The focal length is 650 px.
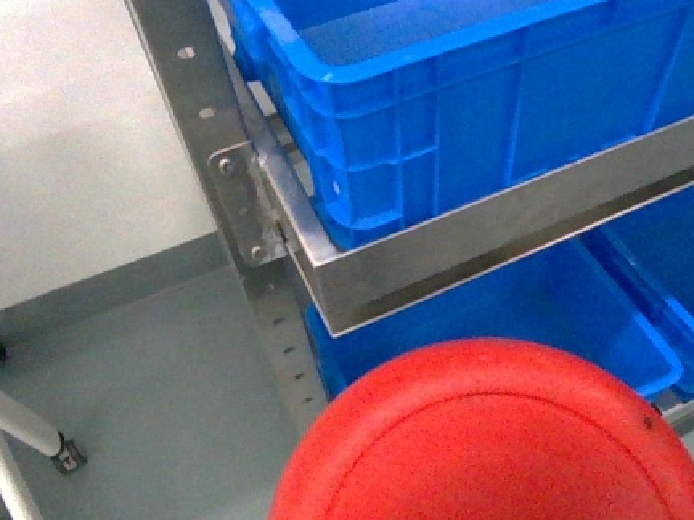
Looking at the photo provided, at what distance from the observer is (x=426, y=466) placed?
0.07 meters

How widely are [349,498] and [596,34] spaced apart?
1.403 ft

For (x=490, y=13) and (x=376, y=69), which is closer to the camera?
(x=376, y=69)

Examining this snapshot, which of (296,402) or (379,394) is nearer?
(379,394)

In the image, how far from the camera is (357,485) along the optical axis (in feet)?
0.25

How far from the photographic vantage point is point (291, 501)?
0.08 metres

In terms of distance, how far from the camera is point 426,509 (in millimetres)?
73

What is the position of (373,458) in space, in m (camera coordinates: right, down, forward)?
(0.003, 0.024, 0.077)

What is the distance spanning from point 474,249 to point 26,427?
35.74 inches

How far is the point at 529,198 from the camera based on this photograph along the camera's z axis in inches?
20.35

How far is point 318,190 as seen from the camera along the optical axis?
19.67 inches

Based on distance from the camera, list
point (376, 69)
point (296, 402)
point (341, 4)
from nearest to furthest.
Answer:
point (376, 69) → point (341, 4) → point (296, 402)

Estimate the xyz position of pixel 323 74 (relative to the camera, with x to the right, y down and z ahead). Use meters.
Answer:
(-0.012, -0.105, 0.376)

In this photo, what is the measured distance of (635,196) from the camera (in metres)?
0.58

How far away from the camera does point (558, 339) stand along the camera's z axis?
3.311 ft

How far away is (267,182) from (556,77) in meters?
0.24
